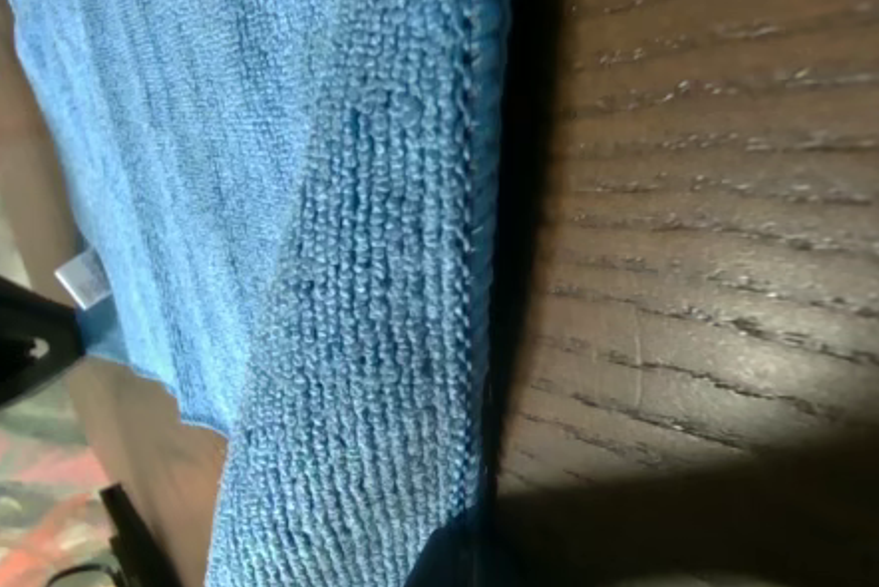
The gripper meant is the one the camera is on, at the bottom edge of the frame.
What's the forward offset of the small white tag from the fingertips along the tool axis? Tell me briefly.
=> Approximately 19.5 centimetres.
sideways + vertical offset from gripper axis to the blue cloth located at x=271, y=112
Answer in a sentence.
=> I'd say 3.1 centimetres to the left and 6.1 centimetres up.
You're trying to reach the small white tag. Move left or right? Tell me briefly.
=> Left!
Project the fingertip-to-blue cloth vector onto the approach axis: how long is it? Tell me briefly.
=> About 3.7 centimetres.
